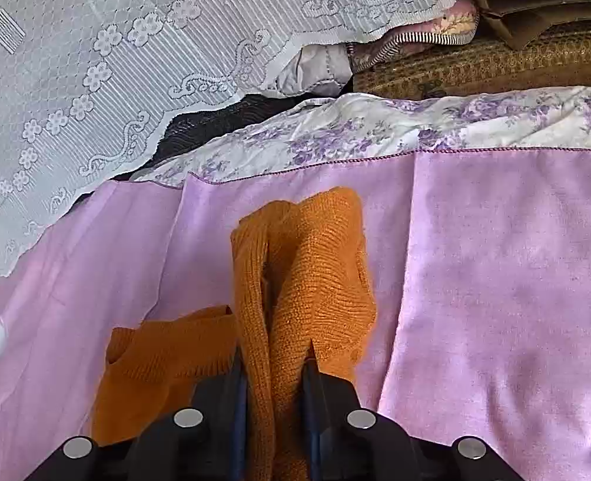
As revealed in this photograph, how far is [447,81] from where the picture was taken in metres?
0.340

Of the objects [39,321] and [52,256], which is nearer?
[39,321]

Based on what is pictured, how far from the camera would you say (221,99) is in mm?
456

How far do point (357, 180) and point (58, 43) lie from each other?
0.462 m

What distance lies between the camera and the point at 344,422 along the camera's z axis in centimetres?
7.5

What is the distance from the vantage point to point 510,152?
221mm

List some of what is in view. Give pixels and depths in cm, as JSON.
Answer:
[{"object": "orange knitted sweater", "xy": [308, 269], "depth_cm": 12.0}, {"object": "pink sheet", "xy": [567, 299], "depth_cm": 16.5}]

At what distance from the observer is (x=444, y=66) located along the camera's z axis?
337 mm

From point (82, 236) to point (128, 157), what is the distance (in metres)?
0.150

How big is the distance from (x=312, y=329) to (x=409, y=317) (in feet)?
0.398

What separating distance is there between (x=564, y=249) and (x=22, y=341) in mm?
602

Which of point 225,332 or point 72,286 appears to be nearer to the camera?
point 225,332

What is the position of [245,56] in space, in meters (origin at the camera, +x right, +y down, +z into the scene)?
(-0.058, -0.222, 0.396)

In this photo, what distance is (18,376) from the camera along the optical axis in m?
0.342

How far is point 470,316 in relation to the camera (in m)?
0.195

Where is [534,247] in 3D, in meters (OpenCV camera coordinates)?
(0.148, 0.003, 0.190)

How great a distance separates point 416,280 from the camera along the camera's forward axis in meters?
0.222

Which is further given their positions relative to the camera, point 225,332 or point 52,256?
point 52,256
